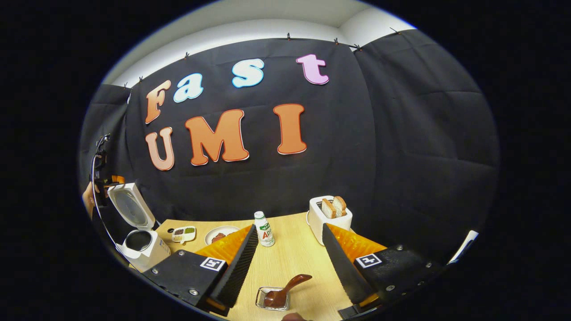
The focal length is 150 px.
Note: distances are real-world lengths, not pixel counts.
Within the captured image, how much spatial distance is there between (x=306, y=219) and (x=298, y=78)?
0.878m

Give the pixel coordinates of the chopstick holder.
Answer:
(273, 298)

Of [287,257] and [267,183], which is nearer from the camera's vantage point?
[287,257]

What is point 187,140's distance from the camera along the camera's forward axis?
676mm

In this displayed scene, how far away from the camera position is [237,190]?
76.6 centimetres

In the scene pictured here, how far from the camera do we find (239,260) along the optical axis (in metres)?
0.079

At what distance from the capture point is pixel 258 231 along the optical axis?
47.8 cm

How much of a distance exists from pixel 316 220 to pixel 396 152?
652mm

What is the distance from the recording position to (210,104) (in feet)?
2.125

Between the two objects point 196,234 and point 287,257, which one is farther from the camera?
point 196,234

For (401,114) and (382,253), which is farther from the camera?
(401,114)

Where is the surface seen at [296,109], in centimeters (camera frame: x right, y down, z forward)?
(5.2, -32.3, 70.5)

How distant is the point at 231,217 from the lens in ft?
2.636

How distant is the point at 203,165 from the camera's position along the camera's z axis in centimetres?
71.9

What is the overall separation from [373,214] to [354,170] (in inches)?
15.76

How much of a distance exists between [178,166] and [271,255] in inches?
30.22

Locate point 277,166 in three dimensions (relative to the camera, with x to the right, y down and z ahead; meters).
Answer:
(-0.049, 0.017, 0.756)

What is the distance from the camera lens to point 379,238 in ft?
2.298
